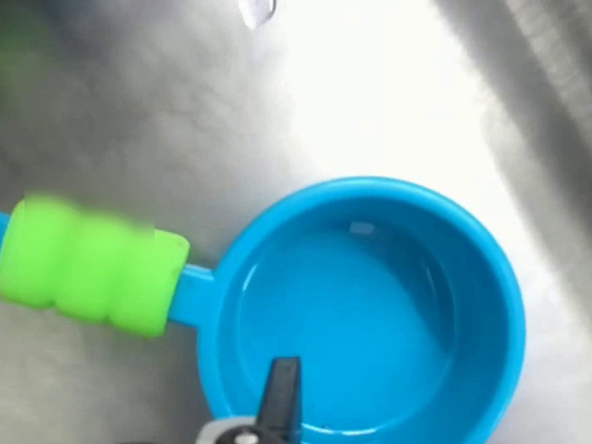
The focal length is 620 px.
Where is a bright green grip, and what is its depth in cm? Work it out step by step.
Location: (89, 269)
Edges: (72, 317), (103, 212)
Span in pixels = √((103 - 72)² + (317 - 212)²) = 109 px
True span ≈ 3.5 cm
Distance from the camera = focal length · true span / span in pixels = 620 · 3.5 / 109 = 19.9 cm
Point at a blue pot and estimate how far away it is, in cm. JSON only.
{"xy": [359, 320], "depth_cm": 24.7}
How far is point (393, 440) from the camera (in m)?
0.24
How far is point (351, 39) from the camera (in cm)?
23.9
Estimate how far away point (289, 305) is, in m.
0.24
